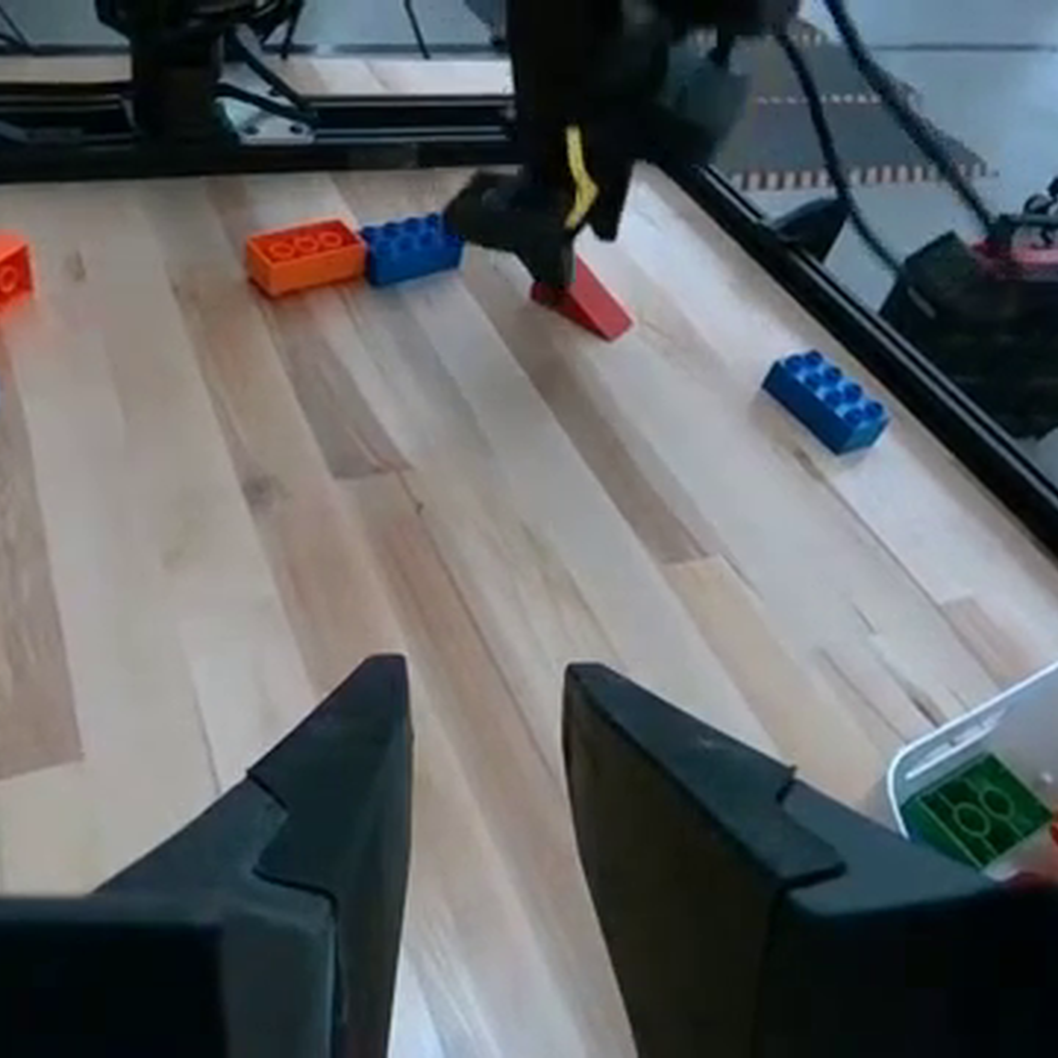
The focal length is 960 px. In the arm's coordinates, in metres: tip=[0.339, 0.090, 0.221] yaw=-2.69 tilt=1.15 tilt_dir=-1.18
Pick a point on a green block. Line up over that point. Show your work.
Green block: pixel (971, 818)
Spot straight below the gripper: below the image
Error right in the image: about 0.228 m
Error up in the image: about 0.112 m
Image right, in the arm's axes = (cos(yaw), sin(yaw)) = (cos(-2.69), sin(-2.69)) = (-0.900, -0.436)
Image up, in the arm's axes = (-sin(yaw), cos(yaw)) = (0.436, -0.900)
Move = error right * image right + error up * image up = 0.228 * (-0.900, -0.436) + 0.112 * (0.436, -0.900) = (-0.156, -0.200) m
Target = tip + move = (0.339, 0.090) + (-0.156, -0.200) = (0.183, -0.110) m
Length of the move = sqrt((-0.156)^2 + (-0.200)^2) = 0.254 m
Lined up before the move (within 0.02 m)? 0.254 >= 0.02, so no
